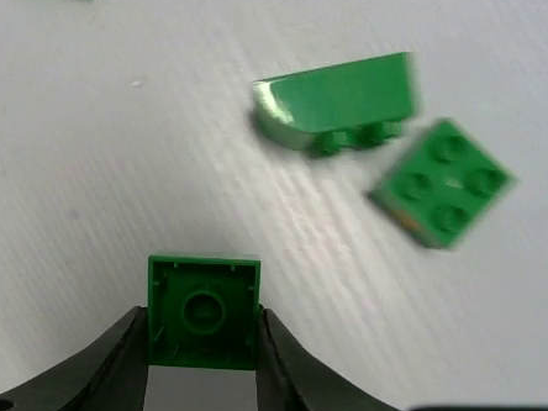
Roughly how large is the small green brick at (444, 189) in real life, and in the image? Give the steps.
Real size ~ 3.2 cm
Edge pixels: (406, 153), (475, 218)
Apparent size = sqrt((475 - 406)**2 + (218 - 153)**2) = 95 px
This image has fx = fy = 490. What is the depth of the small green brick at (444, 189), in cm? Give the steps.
Distance = focal length * real size / apparent size = 490 * 3.2 / 95 = 16.5 cm
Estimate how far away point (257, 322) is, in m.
0.136
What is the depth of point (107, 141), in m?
0.181
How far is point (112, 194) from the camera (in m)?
0.182
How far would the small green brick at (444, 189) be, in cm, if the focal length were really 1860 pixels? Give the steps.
Distance = focal length * real size / apparent size = 1860 * 3.2 / 95 = 62.7 cm
